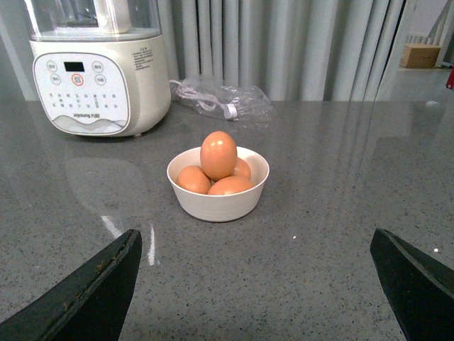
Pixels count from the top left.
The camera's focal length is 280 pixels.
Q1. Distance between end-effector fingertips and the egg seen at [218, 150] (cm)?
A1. 21.6 cm

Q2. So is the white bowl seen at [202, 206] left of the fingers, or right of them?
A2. Left

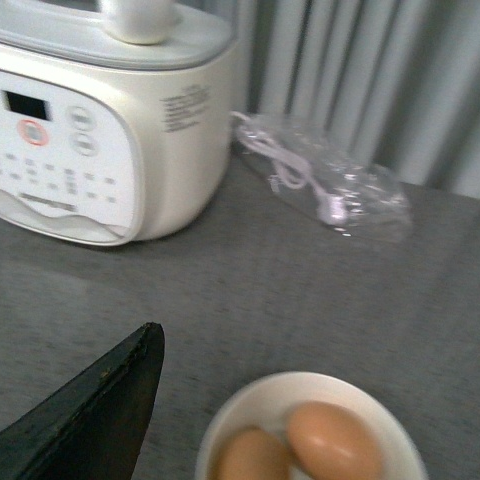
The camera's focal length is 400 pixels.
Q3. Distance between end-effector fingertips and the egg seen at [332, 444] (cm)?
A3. 15.2 cm

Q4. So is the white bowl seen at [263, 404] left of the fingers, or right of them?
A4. Left

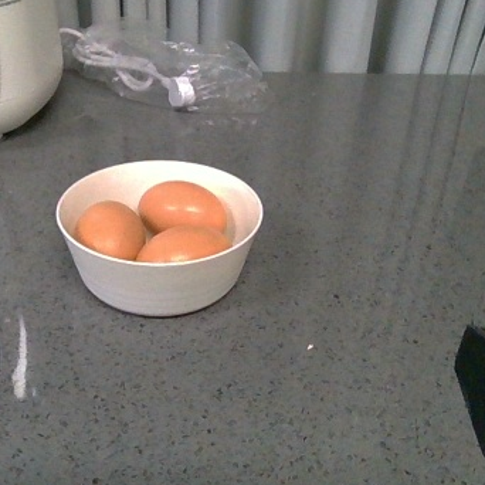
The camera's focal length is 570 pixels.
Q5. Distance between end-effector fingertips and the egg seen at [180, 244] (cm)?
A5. 20.1 cm

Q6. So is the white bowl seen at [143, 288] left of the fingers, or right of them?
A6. Left

